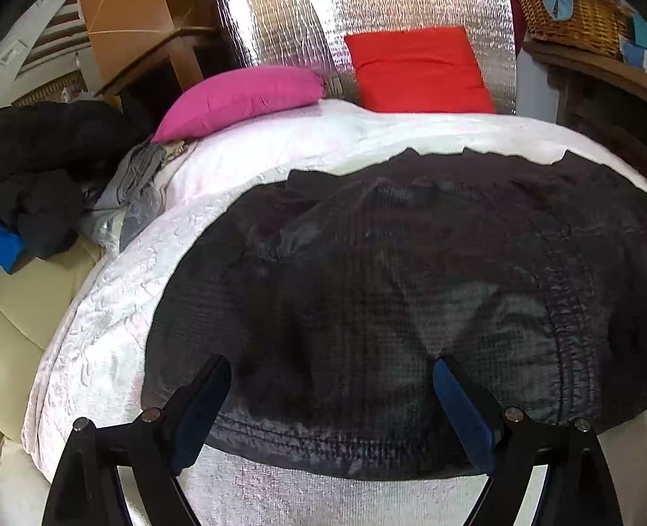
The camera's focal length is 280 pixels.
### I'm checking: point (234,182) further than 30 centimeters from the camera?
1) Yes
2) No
1

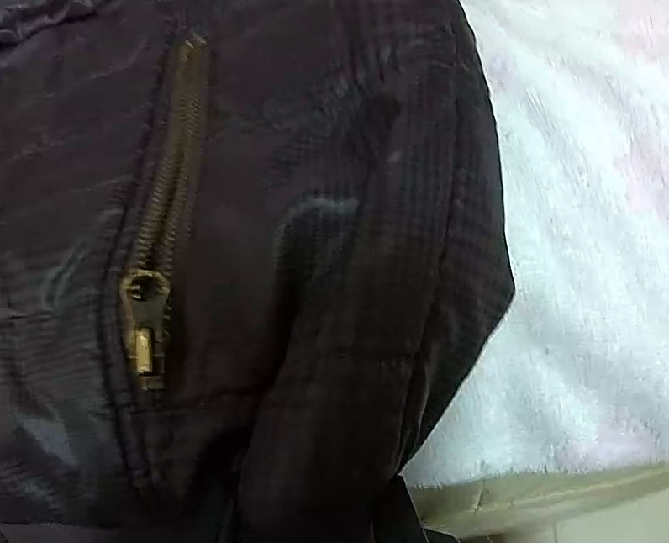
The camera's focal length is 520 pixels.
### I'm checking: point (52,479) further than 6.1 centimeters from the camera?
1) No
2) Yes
2

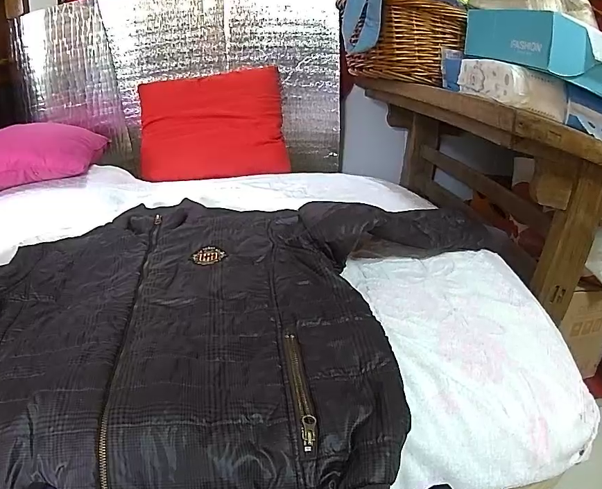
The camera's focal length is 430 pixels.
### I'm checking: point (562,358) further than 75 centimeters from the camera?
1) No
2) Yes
1

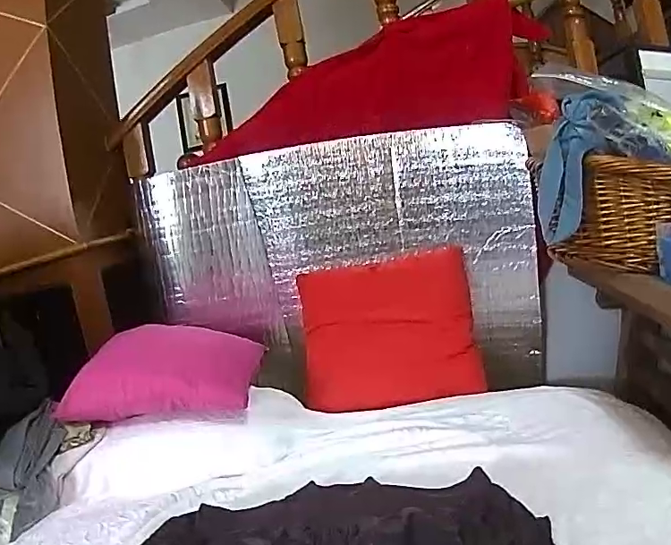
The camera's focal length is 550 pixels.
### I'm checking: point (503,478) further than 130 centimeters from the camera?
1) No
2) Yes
1

